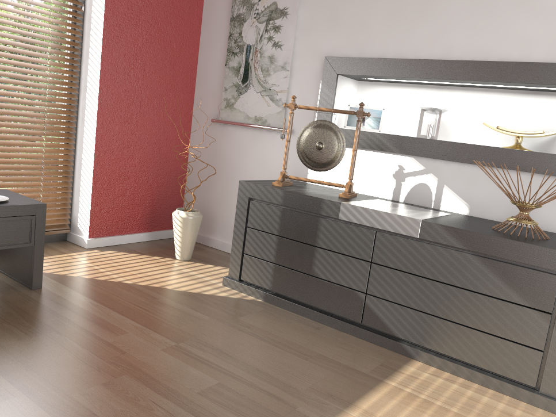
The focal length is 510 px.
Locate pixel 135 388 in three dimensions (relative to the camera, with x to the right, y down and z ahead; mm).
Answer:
(-479, 605, 1712)

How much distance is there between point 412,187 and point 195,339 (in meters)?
1.43

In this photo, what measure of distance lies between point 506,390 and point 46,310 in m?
1.95

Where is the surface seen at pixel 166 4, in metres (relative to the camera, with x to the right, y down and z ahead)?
(-0.74, -1.36, 3.40)

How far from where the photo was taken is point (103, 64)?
3.12 meters

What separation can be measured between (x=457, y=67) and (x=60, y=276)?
2.34 metres

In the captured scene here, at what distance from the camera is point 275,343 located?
2.21 metres

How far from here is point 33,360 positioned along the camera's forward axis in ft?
5.94

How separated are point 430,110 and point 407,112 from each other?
26cm

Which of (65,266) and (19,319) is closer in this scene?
(19,319)

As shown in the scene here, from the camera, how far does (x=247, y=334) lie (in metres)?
2.27

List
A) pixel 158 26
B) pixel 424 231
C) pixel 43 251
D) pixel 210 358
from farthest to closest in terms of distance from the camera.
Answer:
pixel 158 26
pixel 43 251
pixel 424 231
pixel 210 358

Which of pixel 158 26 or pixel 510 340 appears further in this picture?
pixel 158 26

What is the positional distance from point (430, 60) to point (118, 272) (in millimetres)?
2061

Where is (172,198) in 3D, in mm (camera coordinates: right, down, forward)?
(-785, -77, 3784)

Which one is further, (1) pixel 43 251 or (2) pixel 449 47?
(2) pixel 449 47

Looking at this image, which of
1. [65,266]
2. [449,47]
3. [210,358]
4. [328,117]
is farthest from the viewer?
[328,117]

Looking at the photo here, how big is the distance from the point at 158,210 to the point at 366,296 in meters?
1.89

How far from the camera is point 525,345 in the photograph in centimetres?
199

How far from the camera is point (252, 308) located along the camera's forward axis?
8.51 feet

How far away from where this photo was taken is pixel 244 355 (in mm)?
2062

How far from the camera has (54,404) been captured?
61.6 inches

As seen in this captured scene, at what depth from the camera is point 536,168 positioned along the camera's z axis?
7.91ft
